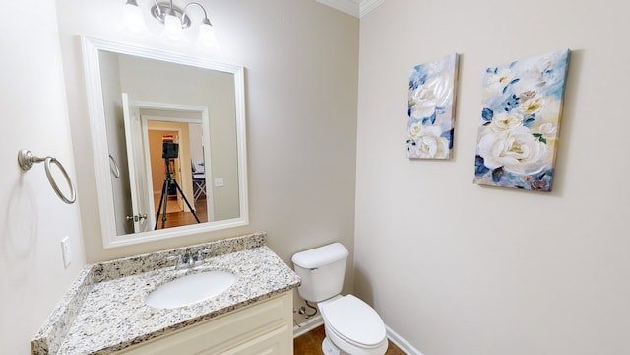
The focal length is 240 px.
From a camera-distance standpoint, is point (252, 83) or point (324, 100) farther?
point (324, 100)

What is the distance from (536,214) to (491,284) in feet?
1.37

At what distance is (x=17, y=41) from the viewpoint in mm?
724

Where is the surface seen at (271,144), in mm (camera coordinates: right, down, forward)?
(-283, -213, 1556)

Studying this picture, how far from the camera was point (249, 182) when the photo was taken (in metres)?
1.51

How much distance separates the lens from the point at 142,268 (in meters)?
1.21

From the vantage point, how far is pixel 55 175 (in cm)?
93

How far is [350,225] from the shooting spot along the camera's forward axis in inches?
78.7

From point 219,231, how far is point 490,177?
1.48 metres

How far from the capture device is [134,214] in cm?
124

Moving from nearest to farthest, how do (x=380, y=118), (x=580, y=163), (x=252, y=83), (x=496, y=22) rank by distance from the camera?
1. (x=580, y=163)
2. (x=496, y=22)
3. (x=252, y=83)
4. (x=380, y=118)

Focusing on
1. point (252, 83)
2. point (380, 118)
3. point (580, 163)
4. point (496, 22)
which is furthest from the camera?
point (380, 118)

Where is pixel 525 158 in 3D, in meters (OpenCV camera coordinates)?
(0.90, -0.08, 1.03)

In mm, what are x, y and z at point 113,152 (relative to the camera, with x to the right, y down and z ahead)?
(-976, -122, 1169)

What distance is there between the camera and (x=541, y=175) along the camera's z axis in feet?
3.24

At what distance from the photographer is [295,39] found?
158 cm

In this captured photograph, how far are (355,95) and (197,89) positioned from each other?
1119 millimetres

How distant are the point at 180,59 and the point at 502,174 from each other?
1673 mm

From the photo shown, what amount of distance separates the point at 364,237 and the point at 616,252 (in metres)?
1.29

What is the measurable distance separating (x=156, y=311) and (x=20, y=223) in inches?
20.4

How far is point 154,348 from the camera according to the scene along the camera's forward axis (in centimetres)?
87

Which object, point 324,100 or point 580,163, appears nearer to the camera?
point 580,163

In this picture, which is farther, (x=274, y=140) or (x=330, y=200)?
(x=330, y=200)
